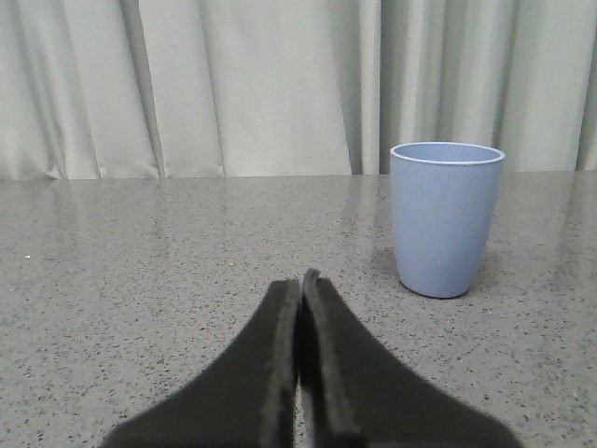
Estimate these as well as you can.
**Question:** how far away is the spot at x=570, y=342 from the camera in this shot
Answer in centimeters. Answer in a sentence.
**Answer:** Its depth is about 28.8 centimetres.

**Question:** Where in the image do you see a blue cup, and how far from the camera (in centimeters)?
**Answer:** x=444, y=217, 31.0 centimetres

